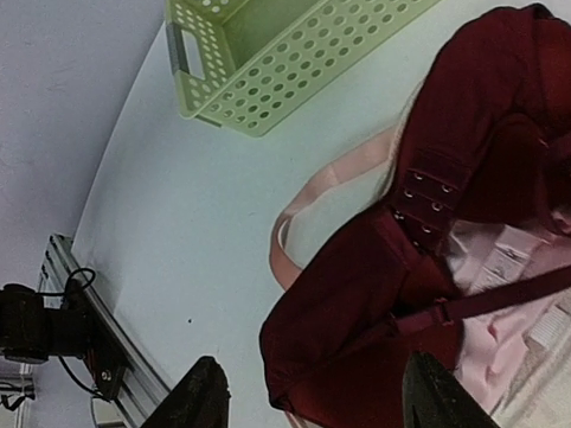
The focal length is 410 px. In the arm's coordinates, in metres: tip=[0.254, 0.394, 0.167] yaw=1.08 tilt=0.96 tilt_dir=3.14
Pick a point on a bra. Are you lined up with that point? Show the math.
Bra: pixel (464, 205)
Where the gripper would land if it went straight down: (456, 336)
Error right in the image ~ 0.013 m
Error up in the image ~ 0.069 m
Image right, in the arm's axes = (cos(yaw), sin(yaw)) = (cos(1.08), sin(1.08)) = (0.471, 0.882)
Image up, in the arm's axes = (-sin(yaw), cos(yaw)) = (-0.882, 0.471)
Move = error right * image right + error up * image up = 0.013 * (0.471, 0.882) + 0.069 * (-0.882, 0.471) = (-0.055, 0.044) m
New position = tip + move = (0.254, 0.394) + (-0.055, 0.044) = (0.199, 0.438) m
Length of the move = sqrt((-0.055)**2 + 0.044**2) = 0.070 m
Lined up (within 0.02 m)? 0.070 >= 0.02, so no
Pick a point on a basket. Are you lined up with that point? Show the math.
Basket: pixel (287, 72)
Where the gripper would land if it went straight down: (456, 336)
Error right in the image ~ -0.108 m
Error up in the image ~ 0.200 m
Image right, in the arm's axes = (cos(yaw), sin(yaw)) = (cos(1.08), sin(1.08)) = (0.471, 0.882)
Image up, in the arm's axes = (-sin(yaw), cos(yaw)) = (-0.882, 0.471)
Move = error right * image right + error up * image up = -0.108 * (0.471, 0.882) + 0.200 * (-0.882, 0.471) = (-0.227, -0.001) m
New position = tip + move = (0.254, 0.394) + (-0.227, -0.001) = (0.027, 0.393) m
Length of the move = sqrt((-0.227)**2 + (-0.001)**2) = 0.227 m
Lined up (within 0.02 m)? 0.227 >= 0.02, so no
